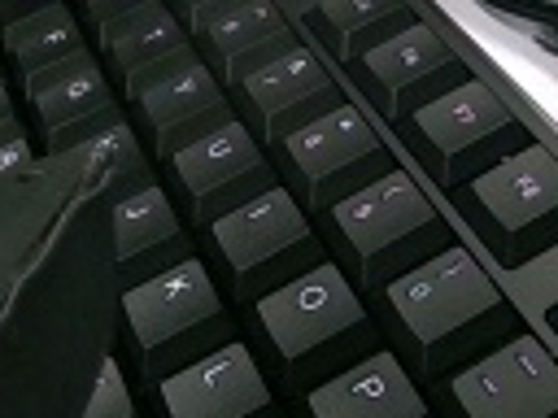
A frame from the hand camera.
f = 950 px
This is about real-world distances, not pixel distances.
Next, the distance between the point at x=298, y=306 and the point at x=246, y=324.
1.1 cm
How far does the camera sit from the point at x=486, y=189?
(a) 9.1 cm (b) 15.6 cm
(b)
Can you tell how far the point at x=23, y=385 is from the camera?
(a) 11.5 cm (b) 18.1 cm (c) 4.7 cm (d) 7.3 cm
(d)
